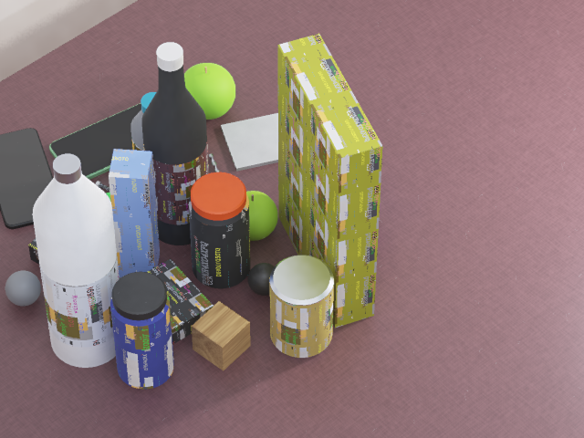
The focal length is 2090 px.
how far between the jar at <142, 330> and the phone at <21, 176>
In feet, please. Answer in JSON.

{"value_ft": 1.3}

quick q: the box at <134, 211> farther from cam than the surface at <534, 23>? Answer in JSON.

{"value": false}

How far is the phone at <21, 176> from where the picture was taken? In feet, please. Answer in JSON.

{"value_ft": 8.7}

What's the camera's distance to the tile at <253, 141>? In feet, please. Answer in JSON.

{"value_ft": 8.8}

